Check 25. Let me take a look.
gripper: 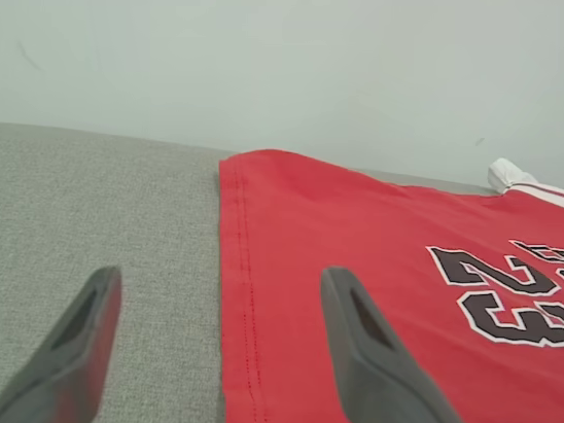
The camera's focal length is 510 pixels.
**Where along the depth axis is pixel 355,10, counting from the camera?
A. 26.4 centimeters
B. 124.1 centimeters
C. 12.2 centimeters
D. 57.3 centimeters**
D.

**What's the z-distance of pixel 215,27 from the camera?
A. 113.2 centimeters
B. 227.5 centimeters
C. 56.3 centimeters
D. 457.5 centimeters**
C.

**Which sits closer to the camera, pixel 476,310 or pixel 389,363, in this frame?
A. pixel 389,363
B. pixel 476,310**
A.

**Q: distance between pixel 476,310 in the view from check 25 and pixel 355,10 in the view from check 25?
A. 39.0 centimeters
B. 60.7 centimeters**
A.

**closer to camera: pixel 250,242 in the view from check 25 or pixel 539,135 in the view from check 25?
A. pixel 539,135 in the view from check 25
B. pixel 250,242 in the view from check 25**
B.

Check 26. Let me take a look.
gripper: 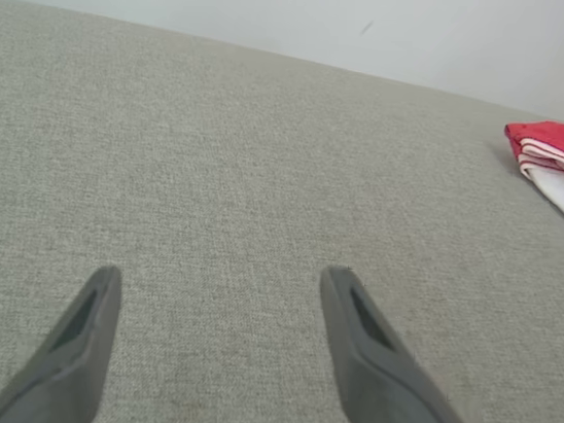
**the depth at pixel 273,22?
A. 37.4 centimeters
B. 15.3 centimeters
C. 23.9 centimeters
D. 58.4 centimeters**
D.

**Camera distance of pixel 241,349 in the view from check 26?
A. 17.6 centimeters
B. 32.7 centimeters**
A.

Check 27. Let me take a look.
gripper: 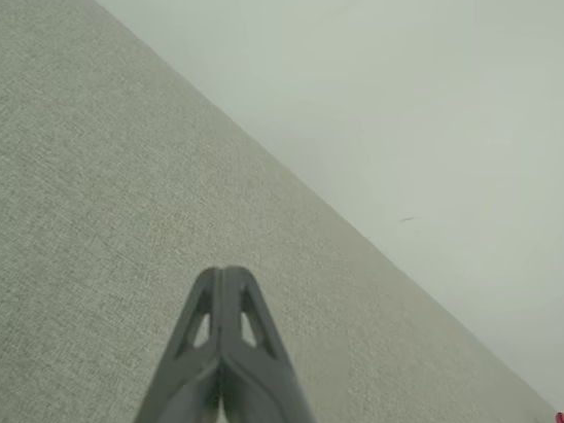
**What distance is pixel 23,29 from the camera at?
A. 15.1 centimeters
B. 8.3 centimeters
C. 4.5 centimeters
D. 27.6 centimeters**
D.

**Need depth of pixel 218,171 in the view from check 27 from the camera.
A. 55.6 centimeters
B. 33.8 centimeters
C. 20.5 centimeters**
B.

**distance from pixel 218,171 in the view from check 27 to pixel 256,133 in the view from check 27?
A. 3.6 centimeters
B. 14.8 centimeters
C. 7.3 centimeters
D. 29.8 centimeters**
D.

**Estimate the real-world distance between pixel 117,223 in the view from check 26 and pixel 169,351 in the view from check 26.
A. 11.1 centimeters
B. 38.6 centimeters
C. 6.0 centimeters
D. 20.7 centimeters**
C.

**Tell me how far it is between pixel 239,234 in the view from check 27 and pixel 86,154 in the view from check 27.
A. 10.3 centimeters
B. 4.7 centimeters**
A.

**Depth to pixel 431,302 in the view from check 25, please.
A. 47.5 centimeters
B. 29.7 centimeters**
B.

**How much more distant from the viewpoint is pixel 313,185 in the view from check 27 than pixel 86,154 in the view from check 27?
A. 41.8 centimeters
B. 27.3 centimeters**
A.

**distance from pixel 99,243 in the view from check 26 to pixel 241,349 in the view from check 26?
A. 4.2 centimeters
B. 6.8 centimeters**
B.

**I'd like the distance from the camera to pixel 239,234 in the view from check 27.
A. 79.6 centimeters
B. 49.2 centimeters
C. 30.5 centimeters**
C.

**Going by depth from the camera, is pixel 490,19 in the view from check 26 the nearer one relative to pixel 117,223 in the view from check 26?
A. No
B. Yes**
A.

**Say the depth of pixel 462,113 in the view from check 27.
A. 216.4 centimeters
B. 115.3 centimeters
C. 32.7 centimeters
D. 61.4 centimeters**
D.

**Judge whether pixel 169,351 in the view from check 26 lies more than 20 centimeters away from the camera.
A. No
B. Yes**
A.

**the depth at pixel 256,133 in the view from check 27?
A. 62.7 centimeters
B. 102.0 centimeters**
A.

